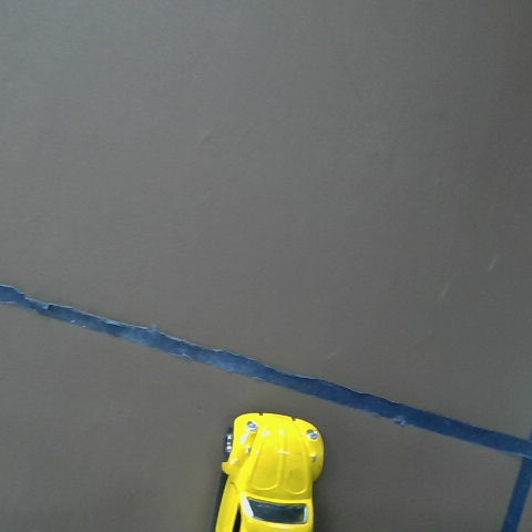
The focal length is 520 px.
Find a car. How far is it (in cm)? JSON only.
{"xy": [273, 466], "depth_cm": 24.3}
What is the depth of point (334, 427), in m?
0.277
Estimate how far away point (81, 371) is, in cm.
26.2
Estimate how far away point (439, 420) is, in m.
0.284
